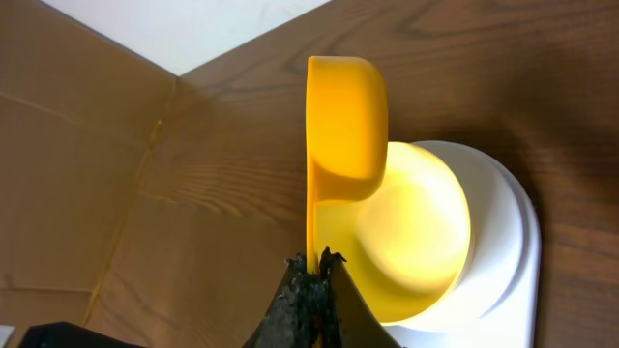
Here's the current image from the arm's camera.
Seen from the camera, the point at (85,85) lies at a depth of 0.74 m.
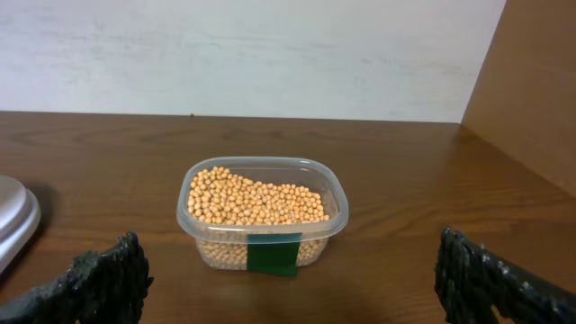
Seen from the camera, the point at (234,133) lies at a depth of 0.54 m.
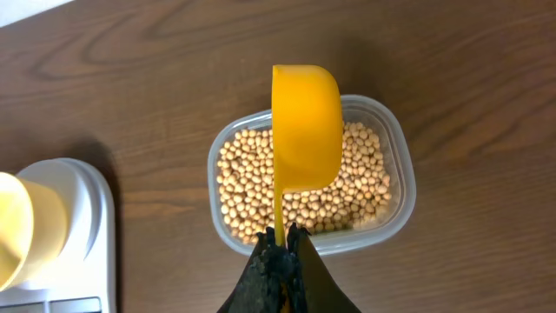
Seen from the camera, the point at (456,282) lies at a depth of 0.24 m.
